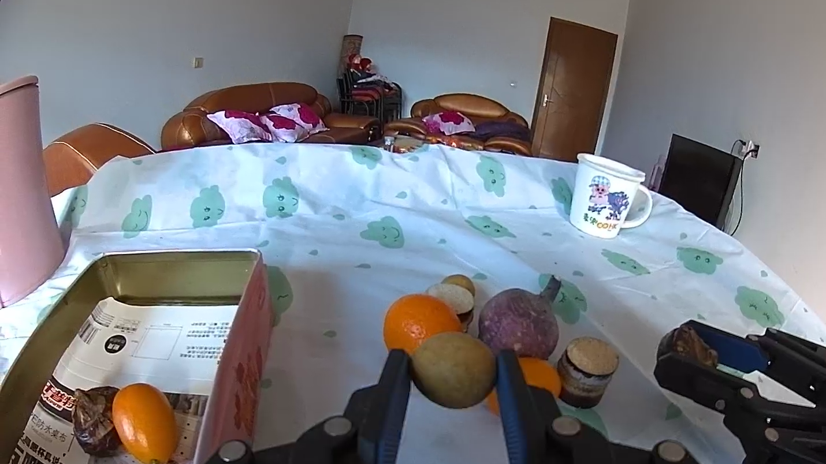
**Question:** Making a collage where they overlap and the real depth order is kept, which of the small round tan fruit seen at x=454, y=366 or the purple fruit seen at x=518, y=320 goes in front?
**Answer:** The small round tan fruit

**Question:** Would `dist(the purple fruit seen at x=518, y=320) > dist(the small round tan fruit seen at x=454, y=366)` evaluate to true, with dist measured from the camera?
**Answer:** Yes

